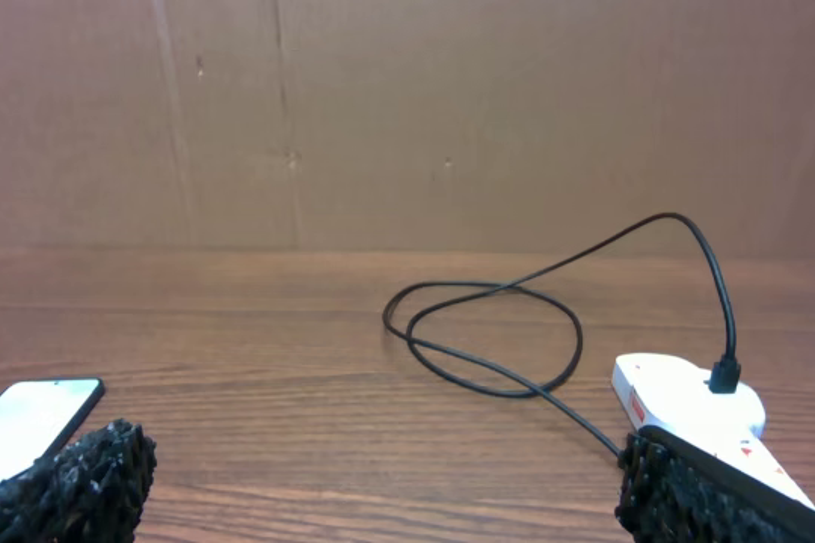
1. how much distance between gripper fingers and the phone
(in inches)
14.8
